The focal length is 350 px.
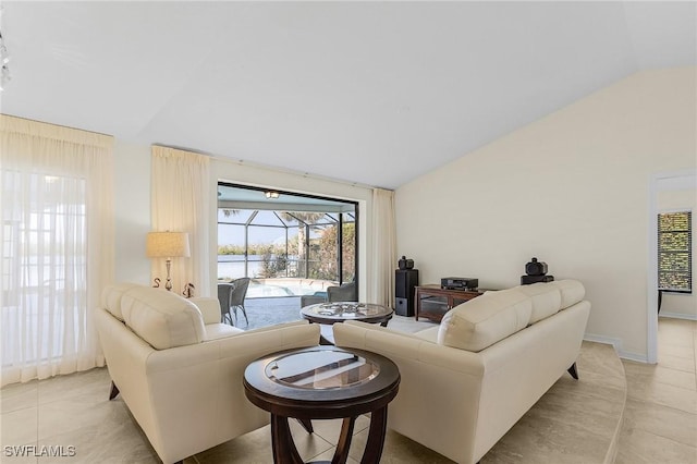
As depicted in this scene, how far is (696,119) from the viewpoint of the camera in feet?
11.5

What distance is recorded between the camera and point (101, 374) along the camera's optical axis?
313 cm

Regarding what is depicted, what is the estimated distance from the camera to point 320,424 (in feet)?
7.52

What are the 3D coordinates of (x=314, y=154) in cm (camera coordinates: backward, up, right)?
(-441, 98, -43)

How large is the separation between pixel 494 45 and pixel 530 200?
7.80 ft

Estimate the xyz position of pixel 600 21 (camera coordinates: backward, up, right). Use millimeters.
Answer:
(-2885, 1736, 2077)

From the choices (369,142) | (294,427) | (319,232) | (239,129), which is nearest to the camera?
(294,427)

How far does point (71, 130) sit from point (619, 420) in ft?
15.8

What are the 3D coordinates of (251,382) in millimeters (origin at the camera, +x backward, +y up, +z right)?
(-1507, -649, -419)

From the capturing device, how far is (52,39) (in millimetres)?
2176

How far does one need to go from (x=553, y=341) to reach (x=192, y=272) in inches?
134

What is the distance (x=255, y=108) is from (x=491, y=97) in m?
2.50

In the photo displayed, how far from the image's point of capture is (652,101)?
374 cm

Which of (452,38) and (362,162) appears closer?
(452,38)

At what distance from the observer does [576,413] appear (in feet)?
7.93

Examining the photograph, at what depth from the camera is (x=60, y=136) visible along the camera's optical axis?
3078 millimetres

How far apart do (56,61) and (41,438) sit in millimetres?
2409

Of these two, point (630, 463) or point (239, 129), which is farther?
point (239, 129)

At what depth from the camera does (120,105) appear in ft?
9.53

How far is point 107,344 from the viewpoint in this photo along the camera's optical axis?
2.30 meters

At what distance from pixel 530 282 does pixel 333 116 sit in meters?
2.92

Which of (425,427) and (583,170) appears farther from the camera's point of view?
(583,170)

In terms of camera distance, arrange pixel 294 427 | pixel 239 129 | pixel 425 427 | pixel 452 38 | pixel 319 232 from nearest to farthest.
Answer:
pixel 425 427, pixel 294 427, pixel 452 38, pixel 239 129, pixel 319 232
